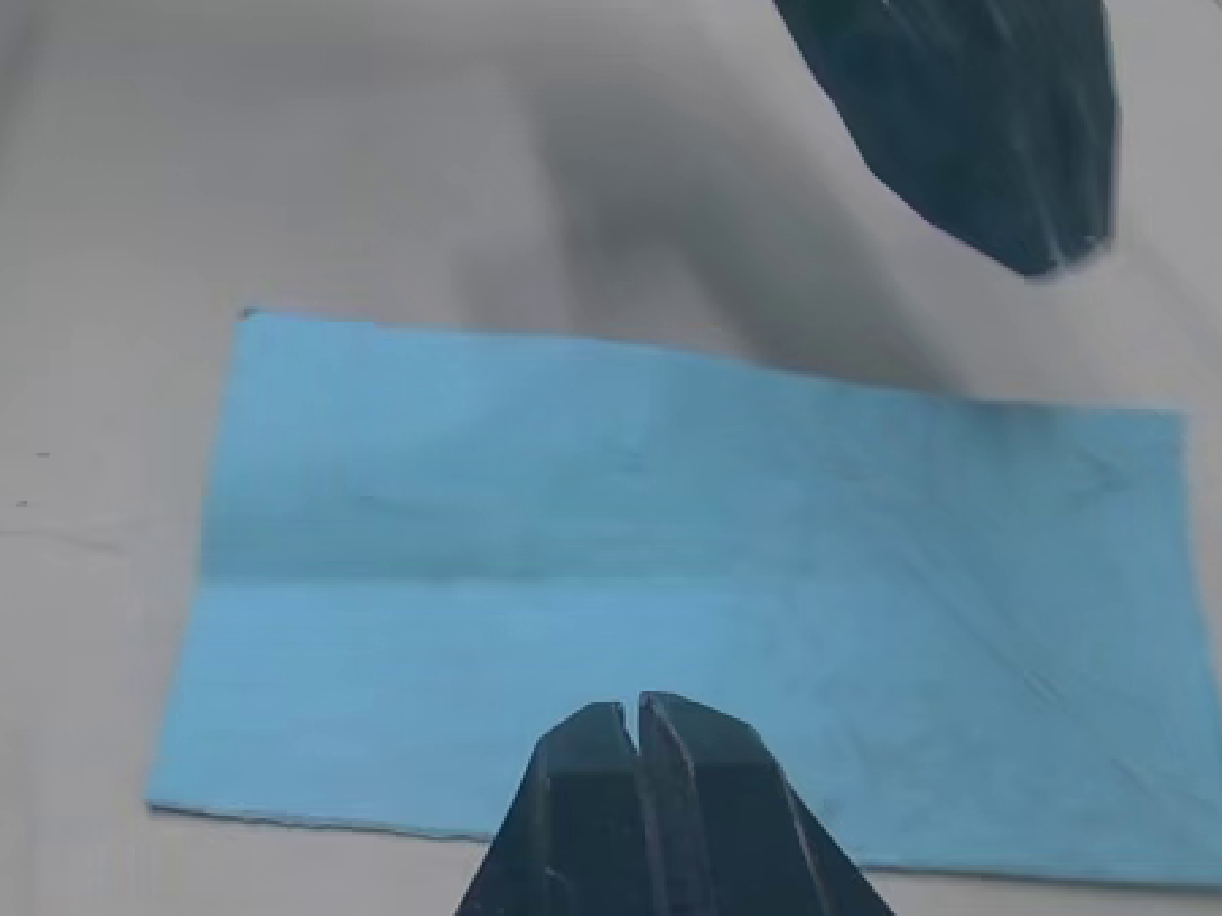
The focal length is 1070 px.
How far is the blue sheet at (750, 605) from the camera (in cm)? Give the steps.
Actual size ≈ 15.6 cm
Edge pixels: (200, 562), (1208, 642)
Size in pixels = √((1208 - 200)² + (642 - 562)²) = 1011 px
Depth = focal length · actual size / size in pixels = 1070 · 15.6 / 1011 = 16.5 cm
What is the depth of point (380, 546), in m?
0.161
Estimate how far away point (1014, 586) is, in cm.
16.6
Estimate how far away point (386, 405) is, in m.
0.174
